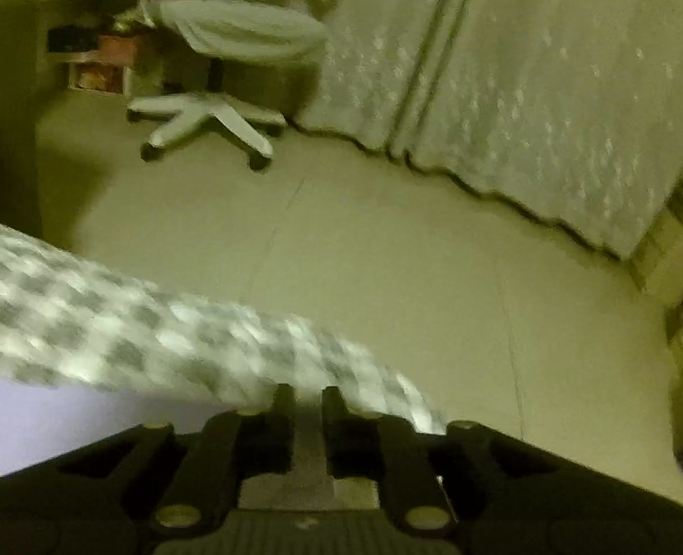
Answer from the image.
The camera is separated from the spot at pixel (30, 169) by 0.519 meters.
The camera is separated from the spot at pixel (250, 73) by 1.358 meters.
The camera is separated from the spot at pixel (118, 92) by 1.433 meters.
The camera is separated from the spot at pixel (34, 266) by 0.193 meters.
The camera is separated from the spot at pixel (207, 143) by 1.275 meters.
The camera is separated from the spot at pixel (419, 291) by 1.001 meters.
